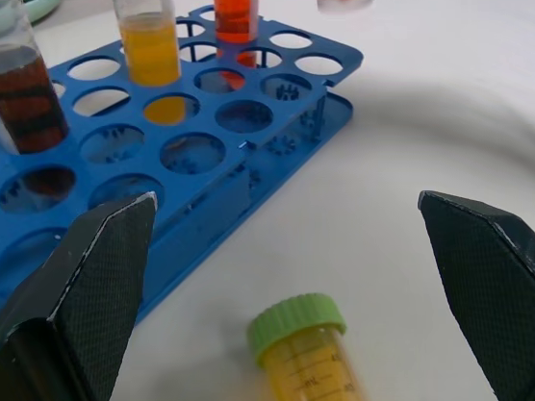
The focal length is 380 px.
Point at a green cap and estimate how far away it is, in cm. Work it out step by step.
Position in the image: (295, 322)
Endpoints: (249, 341), (337, 308)
Size in pixels = √((337 - 249)² + (341 - 308)²) = 94 px
Real size ≈ 3.5 cm
Distance from the camera = focal length · real size / size in pixels = 380 · 3.5 / 94 = 14.1 cm
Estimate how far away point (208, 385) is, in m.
0.14
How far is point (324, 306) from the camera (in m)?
0.14
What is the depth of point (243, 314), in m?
0.16
